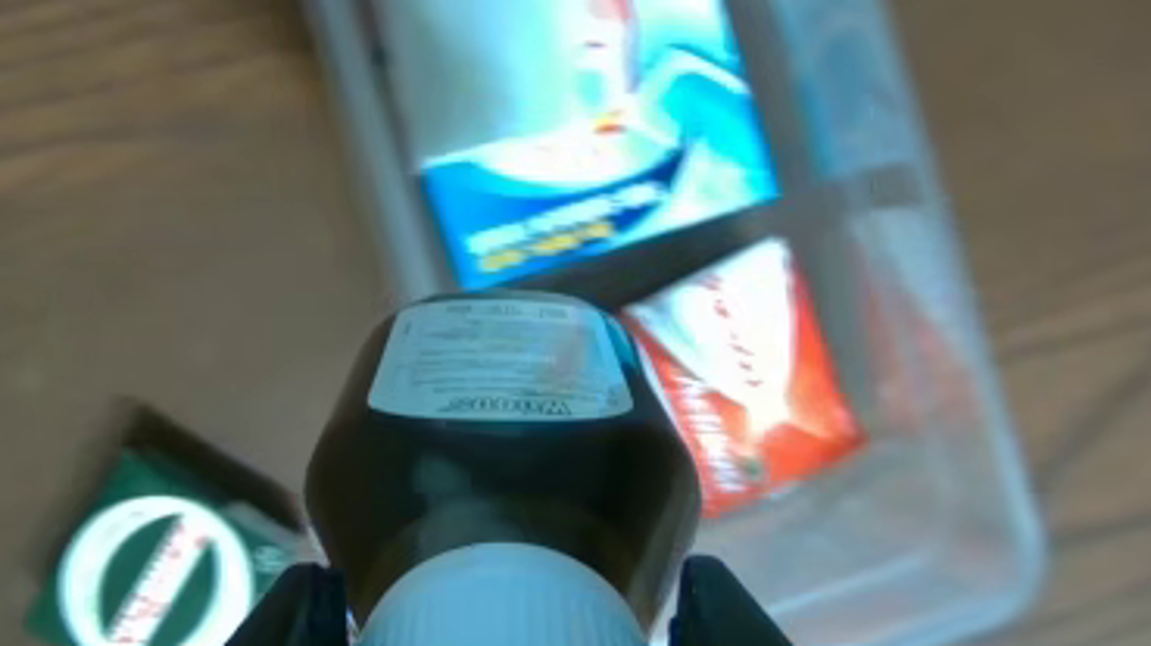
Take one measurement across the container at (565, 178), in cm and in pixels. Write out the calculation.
Physical size ≈ 18.8 cm
Opposite edges: (380, 236), (901, 74)
Size in the image = √((901 - 380)² + (236 - 74)²) = 546 px
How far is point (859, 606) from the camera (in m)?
0.343
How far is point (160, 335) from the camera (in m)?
0.336
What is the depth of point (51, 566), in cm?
33.2
